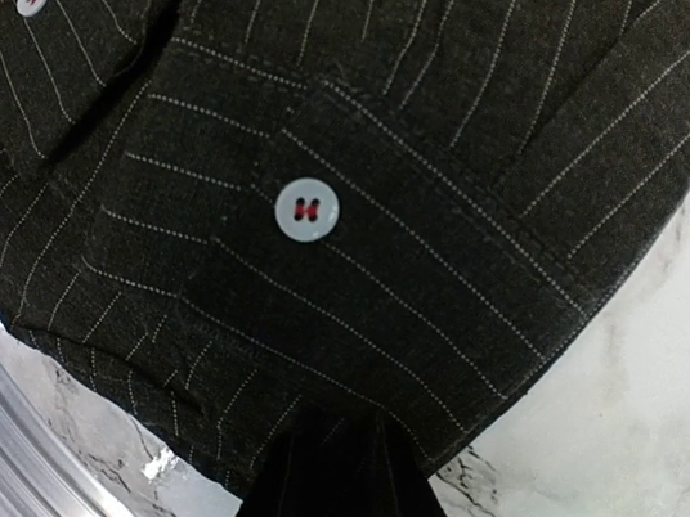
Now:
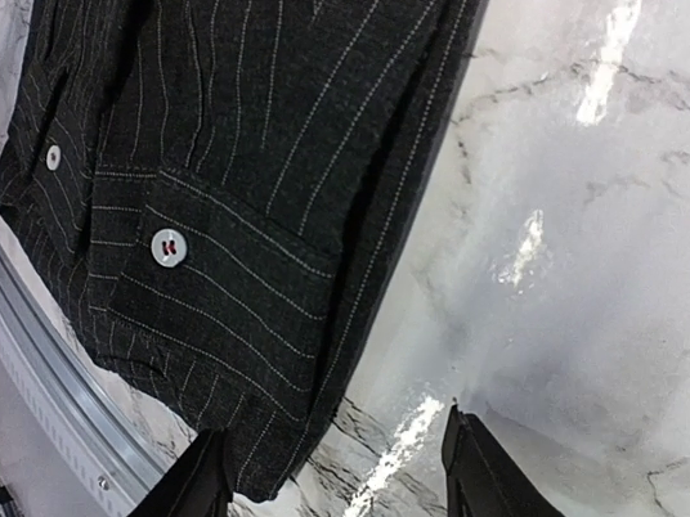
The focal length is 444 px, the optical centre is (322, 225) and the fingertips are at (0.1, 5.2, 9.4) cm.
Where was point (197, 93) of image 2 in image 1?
out of view
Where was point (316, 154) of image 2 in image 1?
[618, 170]
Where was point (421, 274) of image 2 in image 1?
[609, 318]
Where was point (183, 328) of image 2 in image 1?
[295, 337]
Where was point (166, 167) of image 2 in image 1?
[343, 81]
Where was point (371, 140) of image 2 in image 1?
[683, 185]
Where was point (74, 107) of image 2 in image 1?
out of view
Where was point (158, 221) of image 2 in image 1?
[304, 164]
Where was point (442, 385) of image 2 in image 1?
[587, 428]
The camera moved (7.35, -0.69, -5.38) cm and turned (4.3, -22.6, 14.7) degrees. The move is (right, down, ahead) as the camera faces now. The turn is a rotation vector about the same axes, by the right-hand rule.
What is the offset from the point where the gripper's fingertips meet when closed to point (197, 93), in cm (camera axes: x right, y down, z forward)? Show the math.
In image 1: out of view, so can't triangulate
Depth ≈ 12.2 cm
Right of the camera ≈ -3.6 cm
Down from the camera ≈ -3.9 cm
From the fingertips = (right, down, depth) - fingertips = (-3.6, -3.9, 12.2) - (0.1, 5.2, 9.4) = (-3.7, -9.1, 2.8) cm
If I closed now, would that point be between the fingertips? no
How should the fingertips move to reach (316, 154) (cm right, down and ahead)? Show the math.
In image 1: (618, 170)
Lens distortion: large, but it mostly cancels out here
Corrected for the turn = (618, 170) rotated by (-4.3, 22.6, -14.7) degrees = (937, 50)
Disparity in x = 937 - 316 = 621 px
Pixels from centre = 937 - 322 = 615 px
Depth = (focal length × move right - pixels from centre × move ahead) / disparity = (444 × 7.35 - 615 × (-5.38)) / 621 = (3263.4 - (-3308.7)) / 621 = 6572.1 / 621 = 10.6 cm
Right of the camera = (x - centre x) × depth / focal length = (316 - 322) × 10.6 / 444 = -0.1 cm
Down from the camera = (y - centre y) × depth / focal length = (154 - 225) × 10.6 / 444 = -1.7 cm
From the fingertips = (right, down, depth) - fingertips = (-0.1, -1.7, 10.6) - (0.1, 5.2, 9.4) = (-0.2, -6.9, 1.2) cm
If I closed now, would that point be between the fingertips? no
